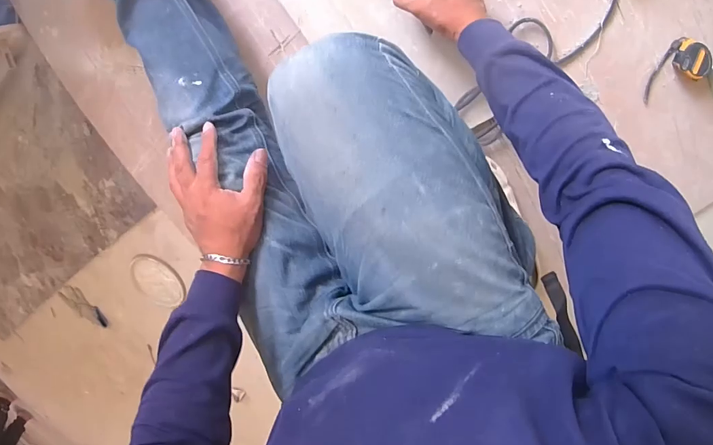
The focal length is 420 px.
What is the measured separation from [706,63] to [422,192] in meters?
0.54

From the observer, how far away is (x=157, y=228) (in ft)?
2.68

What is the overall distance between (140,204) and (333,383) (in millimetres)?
675

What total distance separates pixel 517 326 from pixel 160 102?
488mm

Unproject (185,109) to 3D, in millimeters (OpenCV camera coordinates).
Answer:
(-211, -135, 474)

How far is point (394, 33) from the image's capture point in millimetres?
535

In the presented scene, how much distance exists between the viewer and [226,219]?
16.63 inches

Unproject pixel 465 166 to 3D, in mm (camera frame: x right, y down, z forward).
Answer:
(90, -45, 339)

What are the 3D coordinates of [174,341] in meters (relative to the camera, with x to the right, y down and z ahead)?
(-0.184, 0.125, 0.391)

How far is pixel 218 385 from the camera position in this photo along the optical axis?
0.38 m

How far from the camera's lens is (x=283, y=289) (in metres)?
0.44

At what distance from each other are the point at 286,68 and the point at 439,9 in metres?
0.20

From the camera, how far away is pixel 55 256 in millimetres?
965

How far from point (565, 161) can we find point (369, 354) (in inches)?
8.99

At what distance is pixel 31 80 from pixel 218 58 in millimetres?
557

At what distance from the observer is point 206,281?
0.41 metres

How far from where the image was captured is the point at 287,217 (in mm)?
455

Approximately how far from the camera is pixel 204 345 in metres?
0.38
